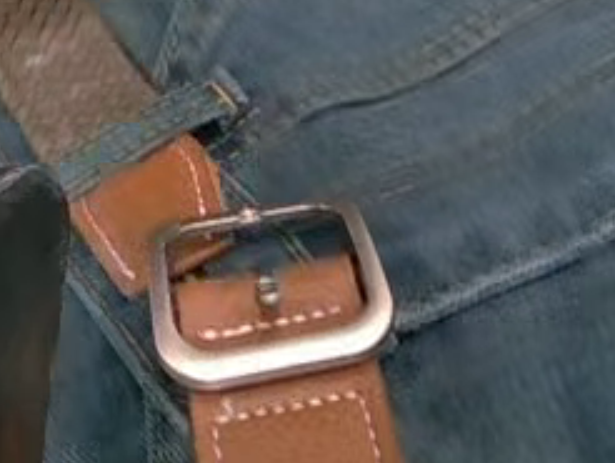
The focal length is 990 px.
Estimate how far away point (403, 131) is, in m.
0.229
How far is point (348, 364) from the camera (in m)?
0.161
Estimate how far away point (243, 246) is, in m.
0.190
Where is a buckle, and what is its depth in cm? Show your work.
Location: (303, 354)
Endpoints: (154, 316), (381, 268)
Size in pixels = sqrt((381 - 154)**2 + (316 - 268)**2) = 232 px
Real size ~ 4.0 cm
Distance = focal length * real size / size in pixels = 990 * 4.0 / 232 = 17.1 cm
